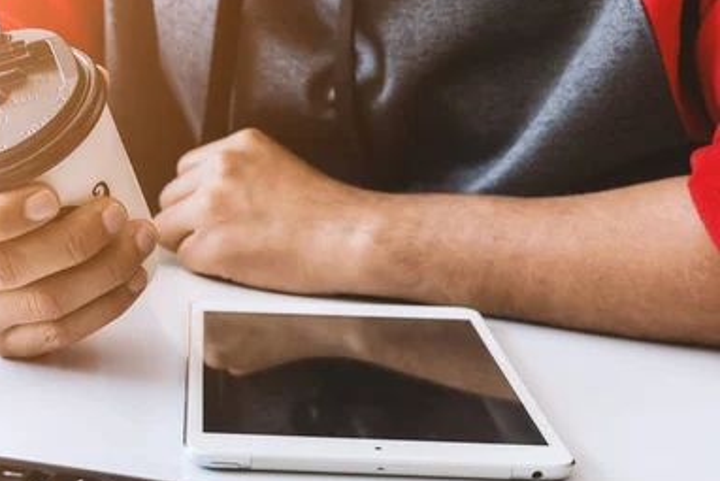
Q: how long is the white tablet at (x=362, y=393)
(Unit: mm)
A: Best guess, 173mm.
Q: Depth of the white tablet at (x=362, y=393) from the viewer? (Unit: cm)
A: Roughly 82.1cm.
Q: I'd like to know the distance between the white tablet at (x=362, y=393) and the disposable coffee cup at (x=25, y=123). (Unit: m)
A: Close to 0.206m.
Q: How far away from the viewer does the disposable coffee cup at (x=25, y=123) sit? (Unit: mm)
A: 808mm.
